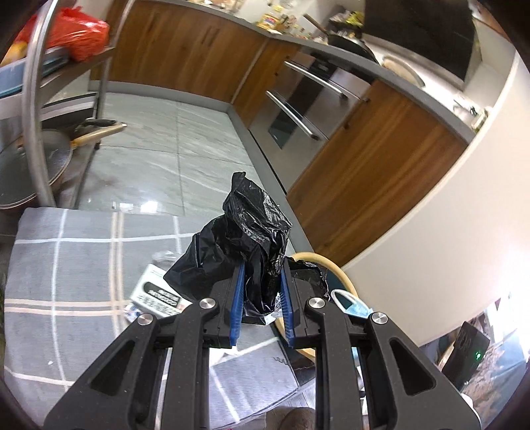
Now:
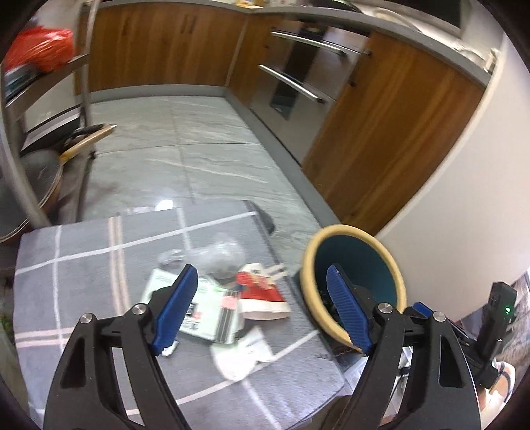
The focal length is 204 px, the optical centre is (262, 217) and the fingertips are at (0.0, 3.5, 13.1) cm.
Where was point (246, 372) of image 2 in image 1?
[213, 362]
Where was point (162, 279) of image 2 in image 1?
[156, 273]
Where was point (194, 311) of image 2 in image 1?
[178, 304]
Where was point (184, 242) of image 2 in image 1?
[176, 246]
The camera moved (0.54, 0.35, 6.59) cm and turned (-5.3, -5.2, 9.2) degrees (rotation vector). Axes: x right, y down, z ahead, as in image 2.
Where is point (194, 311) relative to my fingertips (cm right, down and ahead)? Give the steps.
In image 1: (178, 304)
Lens distortion: too large to triangulate
Estimated depth ≈ 22.5 cm
Right of the camera ≈ -8.4 cm
Down from the camera ≈ 11.8 cm
From the fingertips = (right, down, depth) - fingertips = (-8.4, 11.8, 22.5) - (0.0, 3.5, 13.1) = (-8.4, 8.3, 9.4) cm
Would closing now pinch that exact spot? no
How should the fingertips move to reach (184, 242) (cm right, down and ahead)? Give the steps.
In image 1: (176, 246)
Lens distortion: too large to triangulate
Estimated depth ≈ 31.4 cm
Right of the camera ≈ -12.6 cm
Down from the camera ≈ 4.1 cm
From the fingertips = (right, down, depth) - fingertips = (-12.6, 4.1, 31.4) - (0.0, 3.5, 13.1) = (-12.6, 0.6, 18.3) cm
Would closing now pinch that exact spot? no
